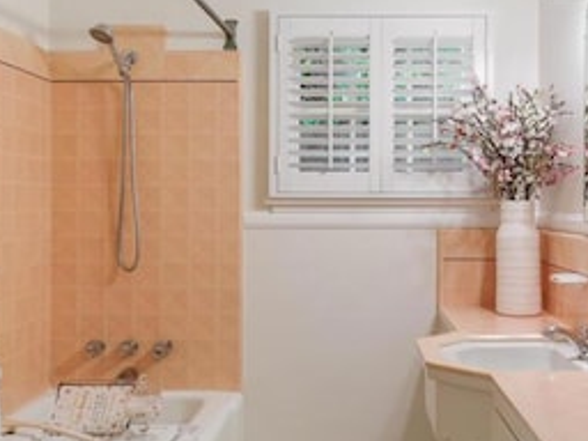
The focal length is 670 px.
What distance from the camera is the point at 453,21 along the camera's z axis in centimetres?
280

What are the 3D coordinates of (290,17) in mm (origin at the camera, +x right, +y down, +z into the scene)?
(3, -880, 2908)

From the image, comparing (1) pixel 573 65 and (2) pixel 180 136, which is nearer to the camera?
(1) pixel 573 65

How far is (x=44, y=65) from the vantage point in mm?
3010

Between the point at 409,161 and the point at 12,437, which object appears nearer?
the point at 12,437

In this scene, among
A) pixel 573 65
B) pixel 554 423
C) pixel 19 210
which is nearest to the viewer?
pixel 554 423

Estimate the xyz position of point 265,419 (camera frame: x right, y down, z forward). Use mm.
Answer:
(-102, 862, 2997)

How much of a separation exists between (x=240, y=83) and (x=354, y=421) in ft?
5.06

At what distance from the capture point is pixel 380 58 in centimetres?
284

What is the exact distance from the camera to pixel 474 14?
278cm

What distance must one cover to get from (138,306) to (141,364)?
244mm

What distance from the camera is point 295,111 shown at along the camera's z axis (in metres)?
2.92

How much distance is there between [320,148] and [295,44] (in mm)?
461

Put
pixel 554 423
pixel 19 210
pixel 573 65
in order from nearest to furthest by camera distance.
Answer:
pixel 554 423 → pixel 573 65 → pixel 19 210

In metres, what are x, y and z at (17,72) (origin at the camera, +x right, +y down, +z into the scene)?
(-1.02, -0.57, 2.76)

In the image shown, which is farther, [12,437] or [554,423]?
[12,437]

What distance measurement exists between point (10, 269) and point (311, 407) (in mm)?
1311

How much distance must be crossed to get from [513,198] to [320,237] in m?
0.86

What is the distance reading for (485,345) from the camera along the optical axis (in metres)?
2.09

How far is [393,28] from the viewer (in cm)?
283

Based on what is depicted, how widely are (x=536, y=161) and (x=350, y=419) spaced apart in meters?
1.37

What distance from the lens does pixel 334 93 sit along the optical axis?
9.49 ft

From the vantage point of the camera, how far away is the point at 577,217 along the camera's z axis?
7.34ft
